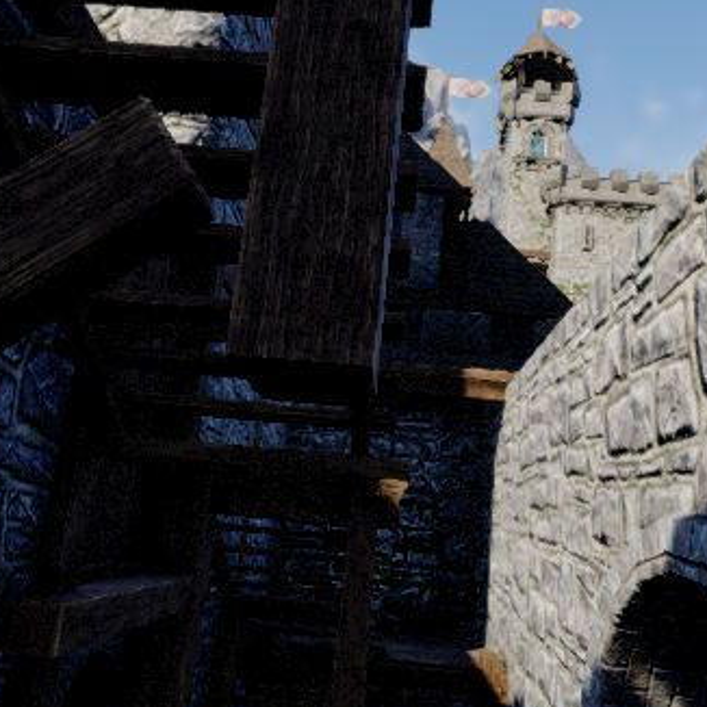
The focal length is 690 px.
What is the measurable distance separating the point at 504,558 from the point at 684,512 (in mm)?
5851

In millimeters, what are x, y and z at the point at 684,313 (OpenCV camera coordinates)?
(1906, -230, 3902)

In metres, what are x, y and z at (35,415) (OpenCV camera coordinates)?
(-1.64, 0.32, 3.68)

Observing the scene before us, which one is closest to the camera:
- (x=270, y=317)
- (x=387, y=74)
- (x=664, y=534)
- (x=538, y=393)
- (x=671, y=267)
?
(x=270, y=317)

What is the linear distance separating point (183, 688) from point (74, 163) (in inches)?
205

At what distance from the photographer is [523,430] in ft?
27.9

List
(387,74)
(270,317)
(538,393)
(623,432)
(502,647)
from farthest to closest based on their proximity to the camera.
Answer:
(502,647), (538,393), (623,432), (387,74), (270,317)

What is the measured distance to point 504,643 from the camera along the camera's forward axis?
860 centimetres

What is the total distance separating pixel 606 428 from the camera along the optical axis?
5.18m

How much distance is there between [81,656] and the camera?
458 cm

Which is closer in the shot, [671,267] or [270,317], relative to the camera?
[270,317]

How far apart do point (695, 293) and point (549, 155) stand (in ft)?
207

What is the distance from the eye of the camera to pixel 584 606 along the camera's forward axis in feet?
17.5

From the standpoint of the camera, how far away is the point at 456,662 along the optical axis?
8.43m

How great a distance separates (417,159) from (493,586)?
1161 cm

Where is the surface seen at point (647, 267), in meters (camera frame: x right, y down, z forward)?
(1.98, -0.57, 4.58)

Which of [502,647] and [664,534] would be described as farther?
[502,647]

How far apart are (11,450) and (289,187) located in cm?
286

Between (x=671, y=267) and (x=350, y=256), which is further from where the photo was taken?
(x=671, y=267)

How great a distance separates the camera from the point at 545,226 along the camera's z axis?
60479 mm

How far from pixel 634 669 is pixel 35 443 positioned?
156 inches

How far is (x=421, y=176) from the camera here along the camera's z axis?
17.2 meters

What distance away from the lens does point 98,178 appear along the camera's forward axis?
132 centimetres
